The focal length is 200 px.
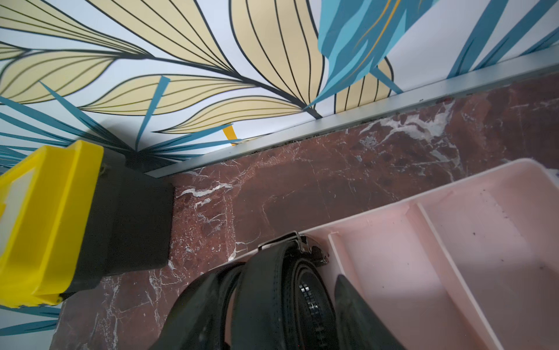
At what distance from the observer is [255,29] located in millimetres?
194

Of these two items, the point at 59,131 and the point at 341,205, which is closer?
the point at 341,205

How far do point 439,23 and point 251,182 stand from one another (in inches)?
10.95

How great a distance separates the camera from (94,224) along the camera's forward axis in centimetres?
24.4

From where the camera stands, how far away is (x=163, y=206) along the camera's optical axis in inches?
13.85

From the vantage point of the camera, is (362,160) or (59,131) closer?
(362,160)

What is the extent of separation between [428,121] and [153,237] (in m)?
0.42

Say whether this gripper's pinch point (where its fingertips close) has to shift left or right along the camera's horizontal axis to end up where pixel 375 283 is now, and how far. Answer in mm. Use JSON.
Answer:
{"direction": "right", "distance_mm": 102}

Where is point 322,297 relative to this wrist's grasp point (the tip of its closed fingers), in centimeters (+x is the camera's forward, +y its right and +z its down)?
(6.2, 3.7, 4.3)

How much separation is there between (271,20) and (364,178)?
0.618 feet

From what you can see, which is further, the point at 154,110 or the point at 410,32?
the point at 154,110

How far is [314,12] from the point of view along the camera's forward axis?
0.18 m

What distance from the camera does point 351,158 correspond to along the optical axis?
0.833 ft

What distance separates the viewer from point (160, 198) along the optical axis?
34.9 centimetres

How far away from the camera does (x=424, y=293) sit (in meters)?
0.18

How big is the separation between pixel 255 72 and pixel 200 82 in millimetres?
72

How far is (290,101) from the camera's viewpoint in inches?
11.08

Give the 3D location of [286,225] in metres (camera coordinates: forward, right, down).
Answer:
(0.264, 0.016, 0.067)

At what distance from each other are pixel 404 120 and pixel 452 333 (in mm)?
199

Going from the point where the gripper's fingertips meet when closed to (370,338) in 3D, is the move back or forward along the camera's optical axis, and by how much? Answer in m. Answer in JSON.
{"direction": "back", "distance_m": 0.043}

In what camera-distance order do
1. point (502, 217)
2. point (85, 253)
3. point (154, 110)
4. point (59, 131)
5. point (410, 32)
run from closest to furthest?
point (502, 217)
point (410, 32)
point (85, 253)
point (154, 110)
point (59, 131)

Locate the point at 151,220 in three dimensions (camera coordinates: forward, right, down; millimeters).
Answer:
(323, -203, 75)

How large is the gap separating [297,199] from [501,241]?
195 mm

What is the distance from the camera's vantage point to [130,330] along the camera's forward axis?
33.0 centimetres

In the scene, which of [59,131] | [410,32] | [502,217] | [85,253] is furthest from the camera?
[59,131]

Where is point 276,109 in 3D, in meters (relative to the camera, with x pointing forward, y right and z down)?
(0.295, 0.002, -0.087)

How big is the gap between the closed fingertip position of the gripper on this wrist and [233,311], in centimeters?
2.7
